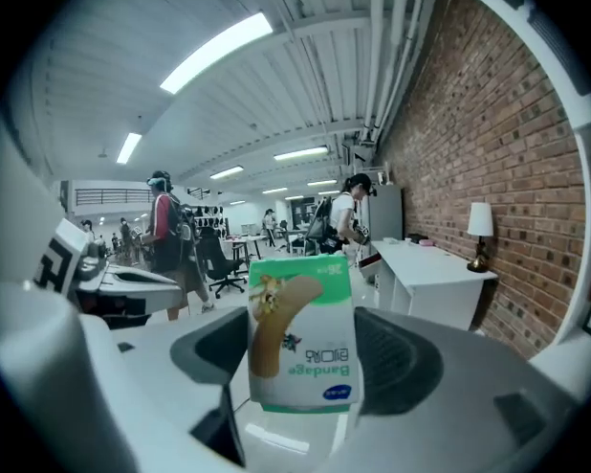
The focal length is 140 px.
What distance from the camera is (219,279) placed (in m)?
2.069

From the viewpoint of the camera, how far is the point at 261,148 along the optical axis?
2919 mm

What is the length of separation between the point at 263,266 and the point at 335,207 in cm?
115.5

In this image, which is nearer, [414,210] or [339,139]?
[414,210]

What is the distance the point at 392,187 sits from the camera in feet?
6.046

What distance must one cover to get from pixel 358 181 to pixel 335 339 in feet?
4.390

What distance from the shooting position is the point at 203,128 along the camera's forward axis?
211.3 centimetres

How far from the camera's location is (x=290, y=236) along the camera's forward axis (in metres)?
3.608

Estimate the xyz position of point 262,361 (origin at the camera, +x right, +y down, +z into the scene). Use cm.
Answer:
(-2.1, 7.7, 7.2)

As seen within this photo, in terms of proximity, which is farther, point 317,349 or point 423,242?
point 423,242

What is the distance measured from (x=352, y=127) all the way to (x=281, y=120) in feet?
4.394

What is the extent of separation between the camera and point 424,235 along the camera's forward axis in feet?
4.380

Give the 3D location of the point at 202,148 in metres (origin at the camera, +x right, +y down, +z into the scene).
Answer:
(-2.214, -2.080, 2.795)

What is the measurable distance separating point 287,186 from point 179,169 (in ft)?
11.341

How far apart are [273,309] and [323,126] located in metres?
3.129

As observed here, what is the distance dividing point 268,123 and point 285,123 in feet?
1.094

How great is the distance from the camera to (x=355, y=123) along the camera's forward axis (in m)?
2.223

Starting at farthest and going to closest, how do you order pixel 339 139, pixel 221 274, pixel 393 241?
1. pixel 339 139
2. pixel 221 274
3. pixel 393 241

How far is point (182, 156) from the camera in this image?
9.406 ft

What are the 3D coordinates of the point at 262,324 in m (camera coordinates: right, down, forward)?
(-0.021, 0.055, 0.081)

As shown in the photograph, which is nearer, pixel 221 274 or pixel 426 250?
pixel 426 250

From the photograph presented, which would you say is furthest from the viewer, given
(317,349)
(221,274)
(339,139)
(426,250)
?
(339,139)

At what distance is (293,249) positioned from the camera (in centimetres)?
378.8
